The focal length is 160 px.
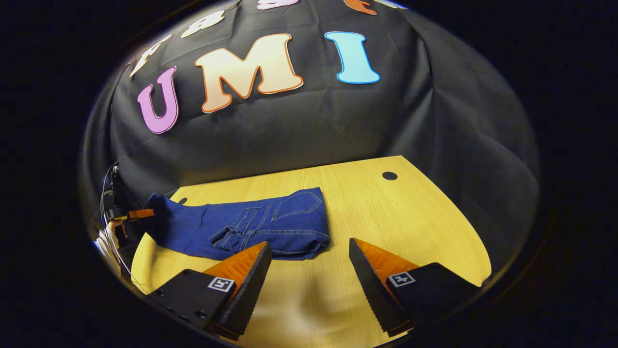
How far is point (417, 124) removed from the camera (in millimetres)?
567

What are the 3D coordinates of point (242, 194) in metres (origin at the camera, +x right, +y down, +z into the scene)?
(-0.242, 0.068, 0.522)

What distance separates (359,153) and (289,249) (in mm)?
491

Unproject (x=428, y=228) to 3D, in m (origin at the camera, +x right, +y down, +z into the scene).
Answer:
(0.306, 0.147, 0.289)

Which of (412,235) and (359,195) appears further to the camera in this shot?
(359,195)

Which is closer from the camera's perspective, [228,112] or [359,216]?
[359,216]

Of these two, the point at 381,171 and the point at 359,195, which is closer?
the point at 359,195

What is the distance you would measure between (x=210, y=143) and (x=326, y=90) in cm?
48.0

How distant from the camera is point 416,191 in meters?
0.43

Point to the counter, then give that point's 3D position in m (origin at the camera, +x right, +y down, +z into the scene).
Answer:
(410,212), at (0.279, 0.109, 0.351)

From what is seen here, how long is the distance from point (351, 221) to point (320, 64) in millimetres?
564

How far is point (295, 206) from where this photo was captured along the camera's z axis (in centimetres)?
38.6

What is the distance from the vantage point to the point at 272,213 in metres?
0.41

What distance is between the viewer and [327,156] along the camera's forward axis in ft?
1.94

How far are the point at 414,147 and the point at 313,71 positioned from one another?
1.966 feet

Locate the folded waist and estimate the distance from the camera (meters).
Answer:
(294, 227), 0.302 meters

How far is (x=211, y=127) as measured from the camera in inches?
18.21

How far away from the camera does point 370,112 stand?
505mm

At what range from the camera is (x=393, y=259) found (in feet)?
0.31
